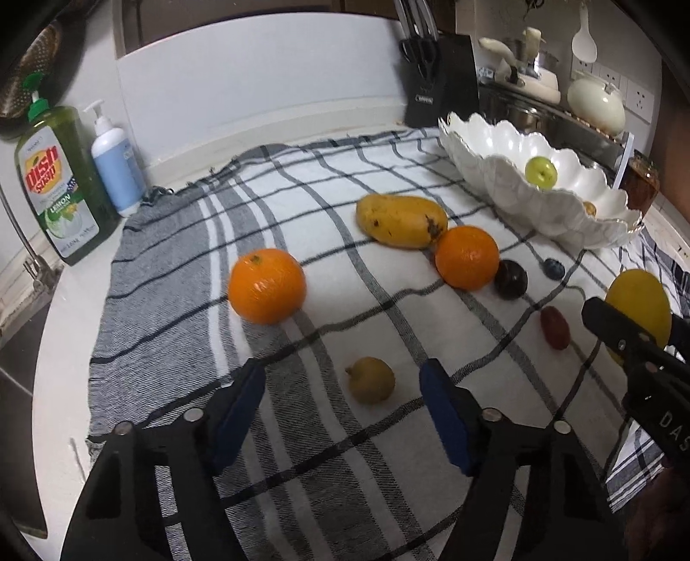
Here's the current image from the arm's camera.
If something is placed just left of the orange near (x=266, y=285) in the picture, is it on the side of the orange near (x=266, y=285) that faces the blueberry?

no

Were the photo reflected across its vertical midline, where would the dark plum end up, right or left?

left

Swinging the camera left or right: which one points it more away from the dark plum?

left

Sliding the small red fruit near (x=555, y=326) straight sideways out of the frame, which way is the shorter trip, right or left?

right

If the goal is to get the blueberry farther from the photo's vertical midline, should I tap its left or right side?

left

